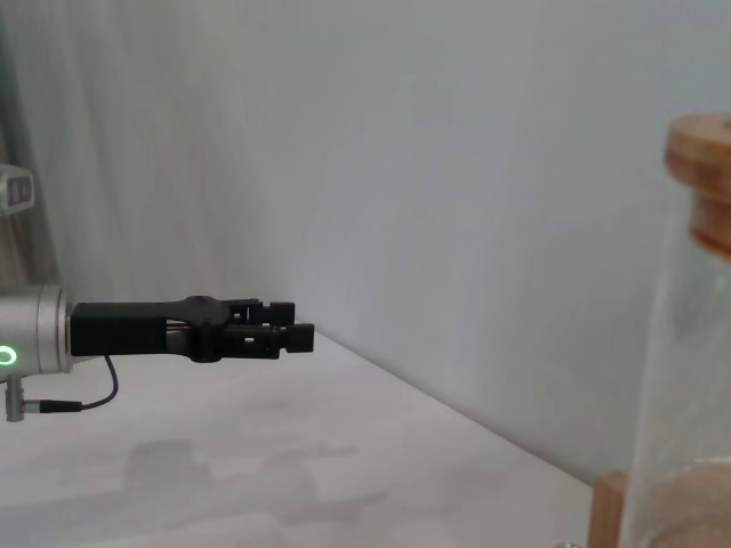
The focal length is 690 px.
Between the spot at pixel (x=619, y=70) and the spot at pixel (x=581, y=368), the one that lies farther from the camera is the spot at pixel (x=581, y=368).
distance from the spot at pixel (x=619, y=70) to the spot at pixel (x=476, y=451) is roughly 32.3 cm
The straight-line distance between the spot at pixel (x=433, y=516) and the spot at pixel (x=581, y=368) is 15.9 cm.
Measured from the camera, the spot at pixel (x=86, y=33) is 116.2 cm away.
